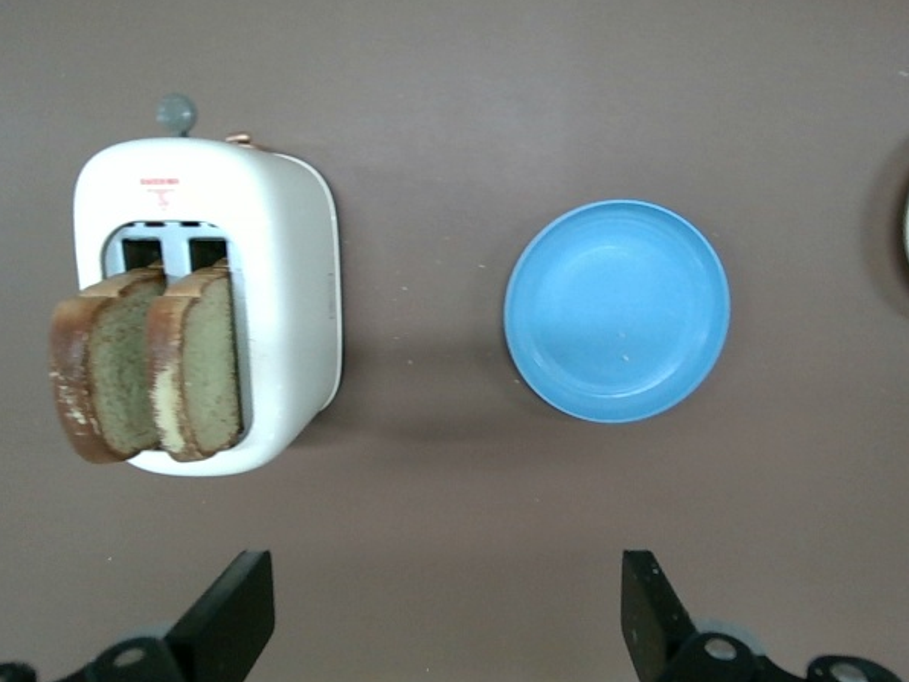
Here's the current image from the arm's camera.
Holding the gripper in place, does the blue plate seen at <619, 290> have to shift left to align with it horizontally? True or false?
True.
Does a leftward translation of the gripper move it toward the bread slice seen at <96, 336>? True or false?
True.
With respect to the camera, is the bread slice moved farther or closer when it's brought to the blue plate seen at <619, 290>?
Farther.
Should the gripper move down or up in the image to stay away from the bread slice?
Down.
